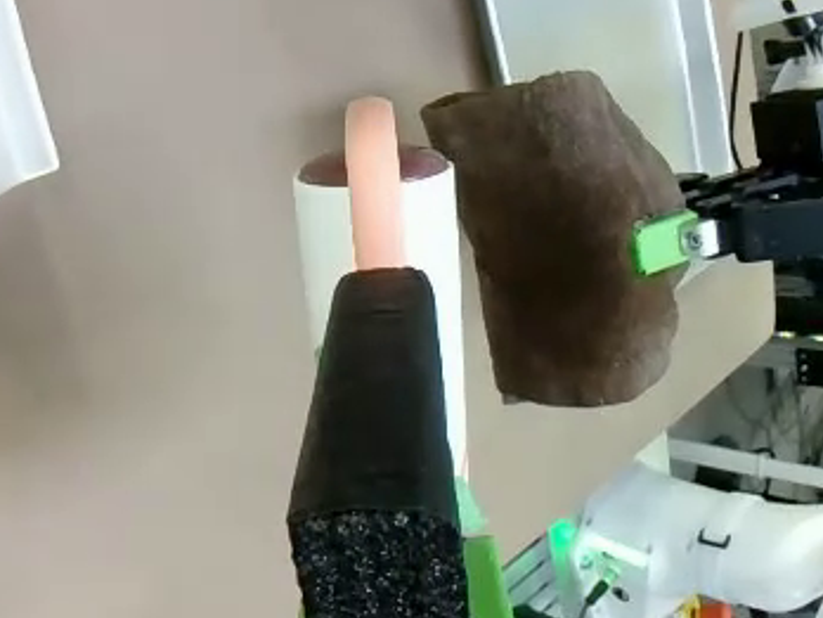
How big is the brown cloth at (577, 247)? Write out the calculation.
Real span ≈ 15.5 cm
Opposite edges: (531, 82), (621, 402)
Apparent span = √((621 - 531)² + (402 - 82)²) = 332 px
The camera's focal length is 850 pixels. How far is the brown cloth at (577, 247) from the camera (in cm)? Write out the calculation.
Depth = focal length × real span / apparent span = 850 × 15.5 / 332 = 39.7 cm
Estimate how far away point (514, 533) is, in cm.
63.1
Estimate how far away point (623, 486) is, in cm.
92.6
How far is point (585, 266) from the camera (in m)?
0.38
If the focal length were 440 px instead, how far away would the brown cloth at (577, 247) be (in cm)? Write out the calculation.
Depth = focal length × real span / apparent span = 440 × 15.5 / 332 = 20.5 cm
